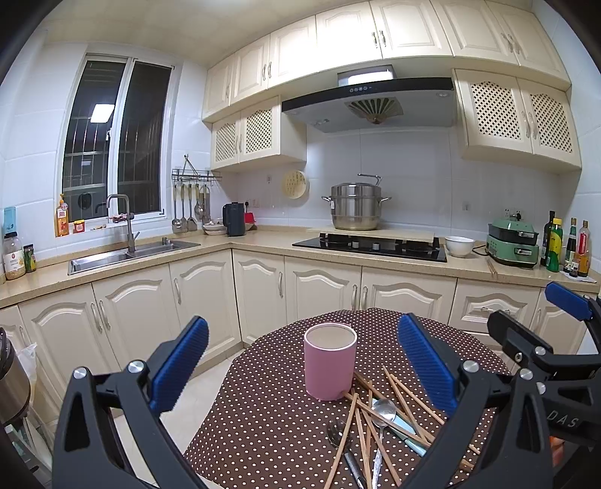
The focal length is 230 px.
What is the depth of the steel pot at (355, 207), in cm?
122.1
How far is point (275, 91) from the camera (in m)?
1.245
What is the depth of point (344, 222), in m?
1.193
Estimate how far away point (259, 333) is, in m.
1.397
